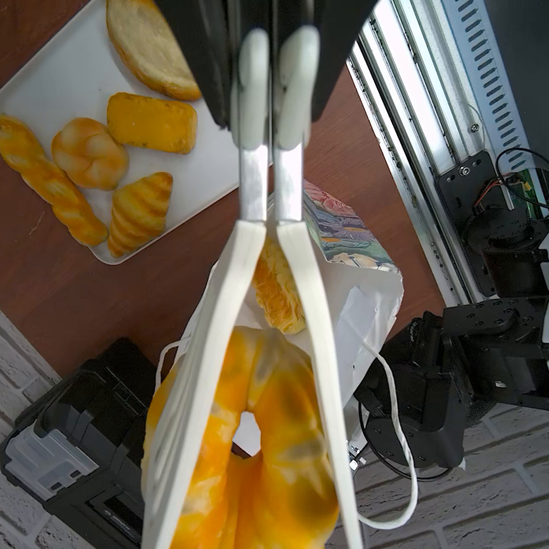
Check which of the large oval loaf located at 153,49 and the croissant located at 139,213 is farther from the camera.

croissant

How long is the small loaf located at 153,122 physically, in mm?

114

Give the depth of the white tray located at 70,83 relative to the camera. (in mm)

427

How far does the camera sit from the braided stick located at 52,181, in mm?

440

